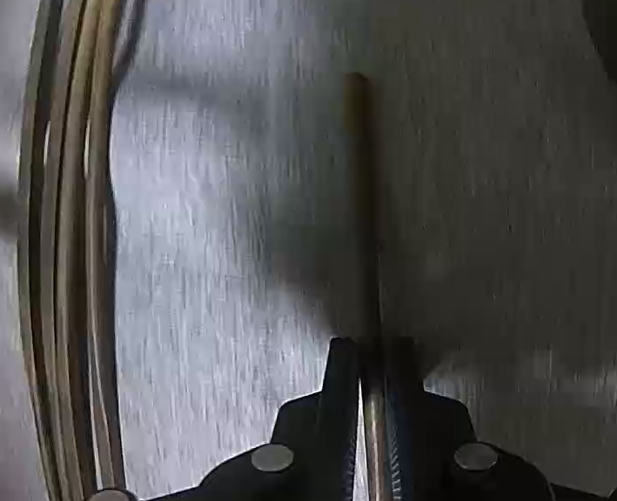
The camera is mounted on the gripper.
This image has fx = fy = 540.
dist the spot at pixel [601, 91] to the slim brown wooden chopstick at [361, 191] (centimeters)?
5.7 cm.
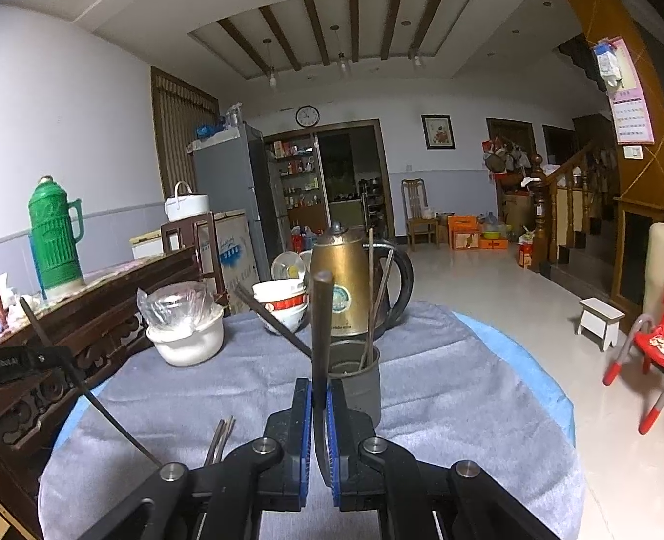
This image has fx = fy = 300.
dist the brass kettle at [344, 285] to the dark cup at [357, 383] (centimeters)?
25.1 cm.
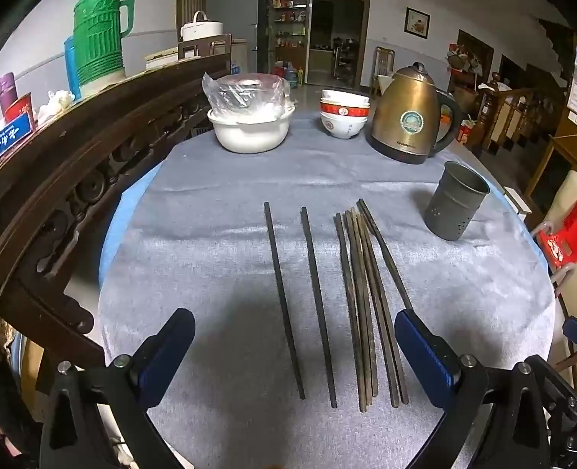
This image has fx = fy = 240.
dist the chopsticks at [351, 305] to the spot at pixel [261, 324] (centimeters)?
9.6 cm.
